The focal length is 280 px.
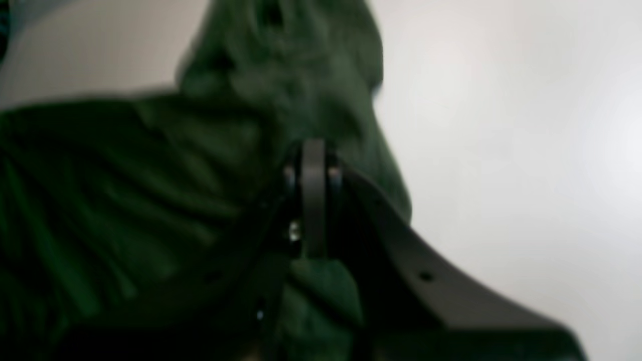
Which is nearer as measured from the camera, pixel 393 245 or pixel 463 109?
pixel 393 245

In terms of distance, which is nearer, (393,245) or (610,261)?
(393,245)

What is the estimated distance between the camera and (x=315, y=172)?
0.093m

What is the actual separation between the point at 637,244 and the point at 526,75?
0.110 metres

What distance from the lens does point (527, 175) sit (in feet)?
0.525

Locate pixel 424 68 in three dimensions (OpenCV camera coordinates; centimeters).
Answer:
(7.2, -7.9, 19.3)

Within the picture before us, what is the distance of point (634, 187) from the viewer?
144mm

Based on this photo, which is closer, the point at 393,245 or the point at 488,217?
the point at 393,245

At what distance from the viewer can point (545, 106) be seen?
165mm

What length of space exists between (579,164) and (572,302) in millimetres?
75

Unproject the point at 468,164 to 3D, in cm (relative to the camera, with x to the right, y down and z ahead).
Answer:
(9.1, -1.0, 17.0)

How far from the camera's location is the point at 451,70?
0.187 metres

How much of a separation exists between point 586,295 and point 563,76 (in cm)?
12.6

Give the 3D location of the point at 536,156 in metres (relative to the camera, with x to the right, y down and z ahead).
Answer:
(0.127, -0.014, 0.161)

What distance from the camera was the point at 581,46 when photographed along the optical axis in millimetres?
166

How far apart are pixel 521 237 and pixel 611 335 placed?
0.060 meters

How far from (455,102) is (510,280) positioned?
0.369ft

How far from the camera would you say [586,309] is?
0.139 metres

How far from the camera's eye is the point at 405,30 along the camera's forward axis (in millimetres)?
204

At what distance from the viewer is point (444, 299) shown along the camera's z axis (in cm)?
5.0

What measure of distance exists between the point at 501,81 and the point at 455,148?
0.053m
